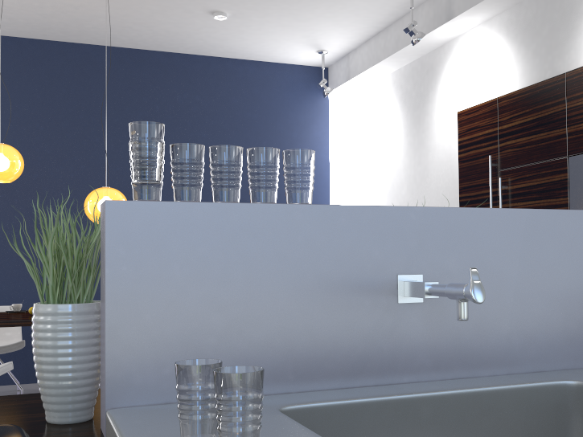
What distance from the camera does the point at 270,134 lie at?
8.24m

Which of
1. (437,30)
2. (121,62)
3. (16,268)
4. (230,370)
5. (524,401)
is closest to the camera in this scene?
(230,370)

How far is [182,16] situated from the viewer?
22.3 ft

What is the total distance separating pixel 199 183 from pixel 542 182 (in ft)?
14.0

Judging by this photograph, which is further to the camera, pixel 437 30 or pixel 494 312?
pixel 437 30

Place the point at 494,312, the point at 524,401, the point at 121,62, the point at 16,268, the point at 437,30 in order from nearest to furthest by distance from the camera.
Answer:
the point at 524,401
the point at 494,312
the point at 437,30
the point at 16,268
the point at 121,62

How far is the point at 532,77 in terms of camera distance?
541 cm

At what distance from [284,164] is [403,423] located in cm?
60

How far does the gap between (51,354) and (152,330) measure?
23 centimetres

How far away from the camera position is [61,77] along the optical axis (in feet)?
24.7

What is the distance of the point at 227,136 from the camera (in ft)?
26.5

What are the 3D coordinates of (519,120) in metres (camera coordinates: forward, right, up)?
(5.45, 1.76, 0.76)

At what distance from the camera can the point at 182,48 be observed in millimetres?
7790

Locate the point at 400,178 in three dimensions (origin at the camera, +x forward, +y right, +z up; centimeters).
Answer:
(740, 114, 41)

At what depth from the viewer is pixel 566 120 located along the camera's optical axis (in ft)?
16.3

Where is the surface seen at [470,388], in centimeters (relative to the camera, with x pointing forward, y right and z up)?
(148, 38, -36)

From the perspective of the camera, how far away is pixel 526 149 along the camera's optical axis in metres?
5.37

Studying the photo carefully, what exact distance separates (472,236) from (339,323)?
0.38m

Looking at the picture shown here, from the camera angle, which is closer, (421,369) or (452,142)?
(421,369)

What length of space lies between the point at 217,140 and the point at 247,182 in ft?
1.87

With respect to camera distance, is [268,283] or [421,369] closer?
[268,283]

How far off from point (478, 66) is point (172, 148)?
5.13 metres

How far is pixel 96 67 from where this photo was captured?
7.65 m
